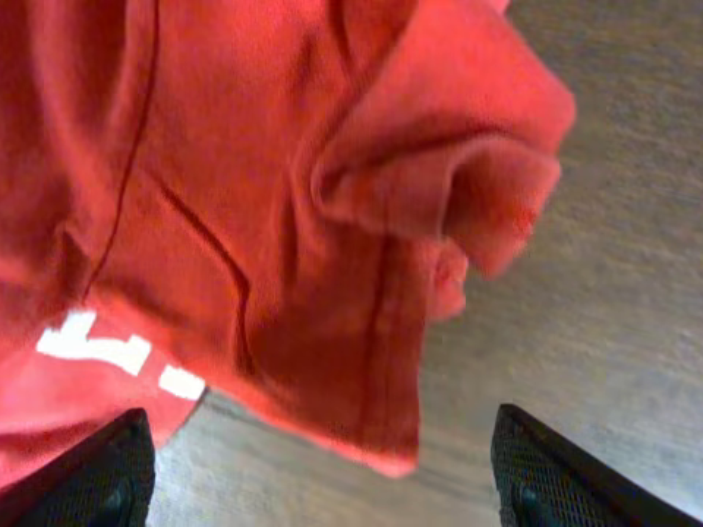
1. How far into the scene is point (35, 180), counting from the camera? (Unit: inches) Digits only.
4.3
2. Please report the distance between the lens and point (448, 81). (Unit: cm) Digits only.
9.6
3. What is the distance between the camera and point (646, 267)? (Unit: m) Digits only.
0.138
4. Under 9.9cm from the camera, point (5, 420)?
No.
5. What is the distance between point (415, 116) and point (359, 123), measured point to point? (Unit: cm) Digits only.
1.2
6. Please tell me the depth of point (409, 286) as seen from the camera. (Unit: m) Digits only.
0.105
